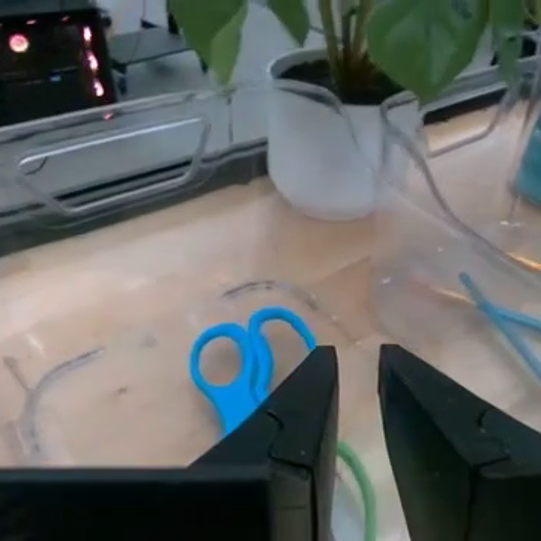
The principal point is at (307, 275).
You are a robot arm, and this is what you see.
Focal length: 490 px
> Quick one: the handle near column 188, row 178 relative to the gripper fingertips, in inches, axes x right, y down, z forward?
(-3.6, -3.4, 9.0)
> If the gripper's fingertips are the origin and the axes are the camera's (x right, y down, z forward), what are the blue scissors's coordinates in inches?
(-1.5, 1.3, 3.7)
